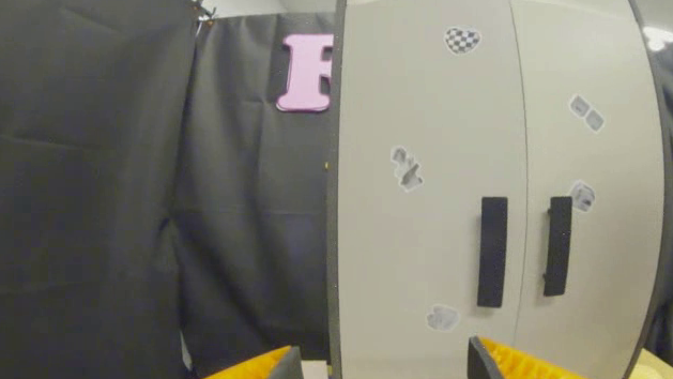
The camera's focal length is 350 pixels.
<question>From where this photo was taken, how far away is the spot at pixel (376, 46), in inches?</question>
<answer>Around 18.5 in</answer>
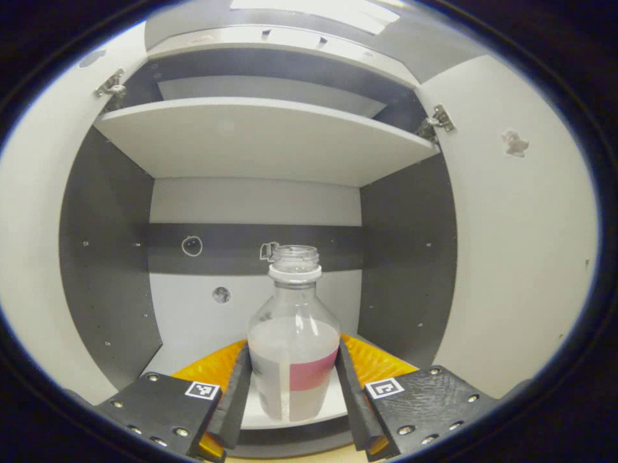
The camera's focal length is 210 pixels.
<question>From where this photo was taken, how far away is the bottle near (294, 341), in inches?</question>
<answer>Around 3.8 in</answer>
